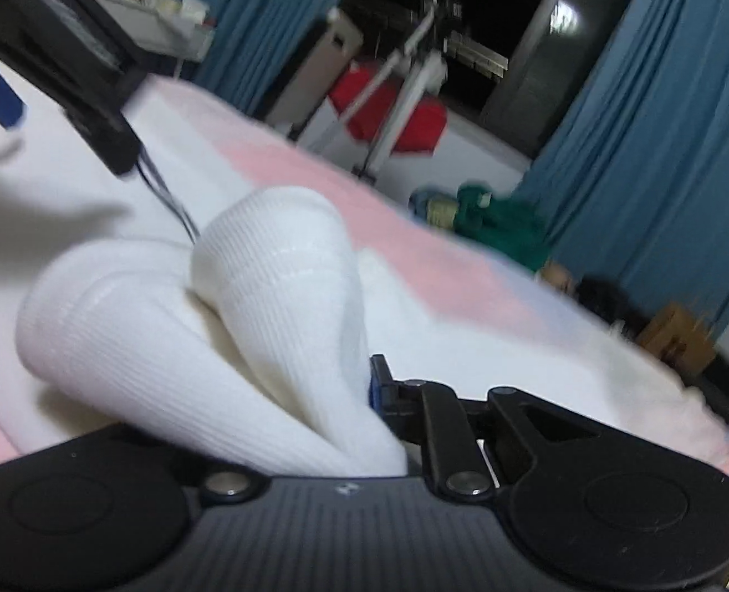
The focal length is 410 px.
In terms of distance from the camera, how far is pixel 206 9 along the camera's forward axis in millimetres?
1408

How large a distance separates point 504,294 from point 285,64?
81.0cm

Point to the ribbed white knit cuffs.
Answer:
(254,322)

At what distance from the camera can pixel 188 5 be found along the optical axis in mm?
1347

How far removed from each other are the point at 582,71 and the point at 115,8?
191.9 centimetres

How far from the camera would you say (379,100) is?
1.218 metres

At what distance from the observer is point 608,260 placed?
5.214 feet

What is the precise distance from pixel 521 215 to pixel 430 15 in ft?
2.521

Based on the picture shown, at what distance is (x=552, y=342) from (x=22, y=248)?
0.508 m

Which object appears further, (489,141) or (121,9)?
(489,141)

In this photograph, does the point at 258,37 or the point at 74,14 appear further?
the point at 258,37

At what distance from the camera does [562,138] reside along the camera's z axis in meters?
1.433

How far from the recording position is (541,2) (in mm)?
1420

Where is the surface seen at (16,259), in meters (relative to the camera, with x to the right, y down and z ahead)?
(-0.145, -0.013, 0.127)

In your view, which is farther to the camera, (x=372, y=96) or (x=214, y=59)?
(x=214, y=59)

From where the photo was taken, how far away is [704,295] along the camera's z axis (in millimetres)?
1496

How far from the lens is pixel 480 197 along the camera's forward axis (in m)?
1.361

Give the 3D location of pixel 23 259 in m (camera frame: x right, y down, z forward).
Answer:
(-0.141, -0.012, 0.127)
